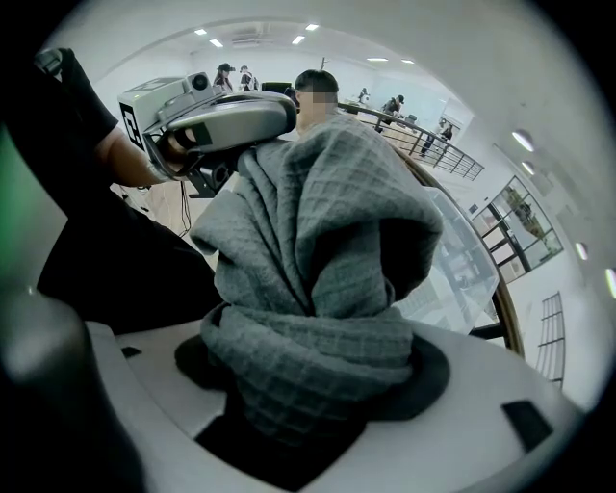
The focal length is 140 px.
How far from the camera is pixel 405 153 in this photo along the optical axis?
694 mm
